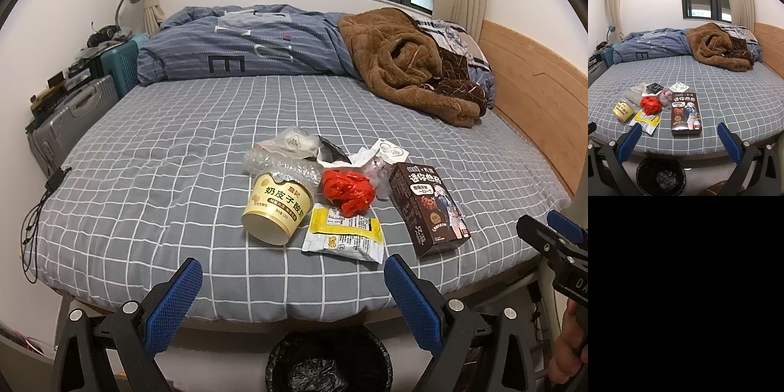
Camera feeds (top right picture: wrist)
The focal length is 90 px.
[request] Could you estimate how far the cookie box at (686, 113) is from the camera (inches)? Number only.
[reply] 11.2
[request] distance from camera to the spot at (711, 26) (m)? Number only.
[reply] 0.815
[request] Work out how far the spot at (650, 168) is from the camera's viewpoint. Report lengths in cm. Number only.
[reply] 43.9
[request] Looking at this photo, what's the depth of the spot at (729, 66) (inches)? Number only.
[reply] 24.5
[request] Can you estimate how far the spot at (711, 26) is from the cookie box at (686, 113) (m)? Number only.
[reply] 1.060
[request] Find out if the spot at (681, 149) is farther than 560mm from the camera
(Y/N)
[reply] N
